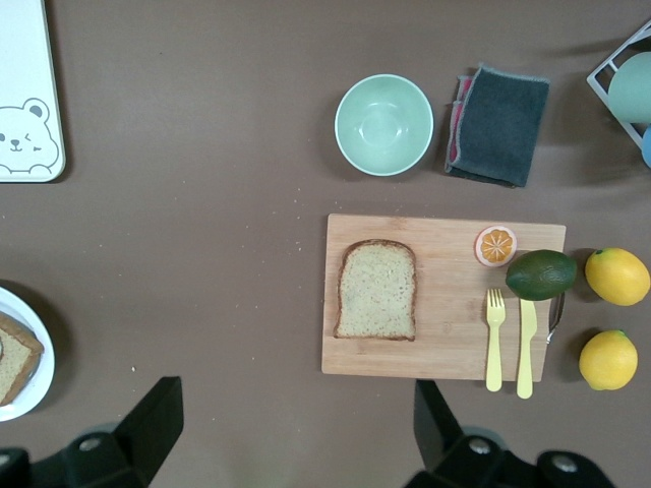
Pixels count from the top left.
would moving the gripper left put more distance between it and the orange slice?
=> Yes
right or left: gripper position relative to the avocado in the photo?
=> left
